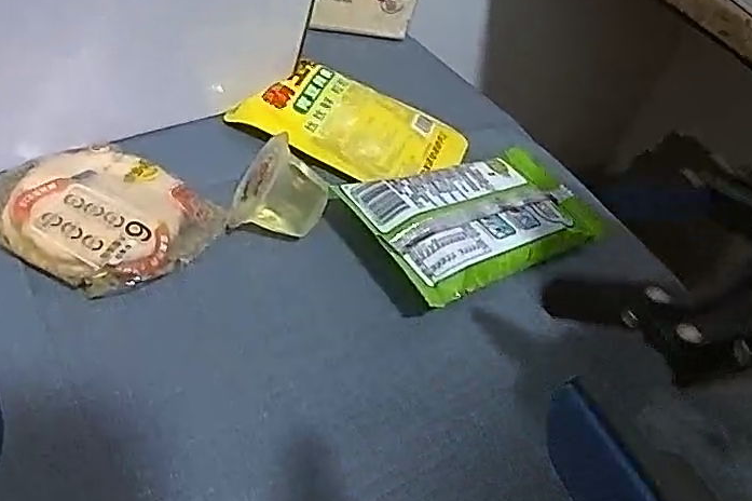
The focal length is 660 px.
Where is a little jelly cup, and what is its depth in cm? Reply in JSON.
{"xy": [287, 188], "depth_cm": 28.5}
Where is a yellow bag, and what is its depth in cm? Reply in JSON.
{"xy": [352, 123], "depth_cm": 35.9}
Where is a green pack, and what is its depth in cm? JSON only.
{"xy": [465, 226], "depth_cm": 29.5}
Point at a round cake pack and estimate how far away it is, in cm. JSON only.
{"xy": [93, 231], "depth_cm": 24.6}
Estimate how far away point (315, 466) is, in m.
0.213
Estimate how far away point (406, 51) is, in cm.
48.9
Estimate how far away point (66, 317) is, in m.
0.237
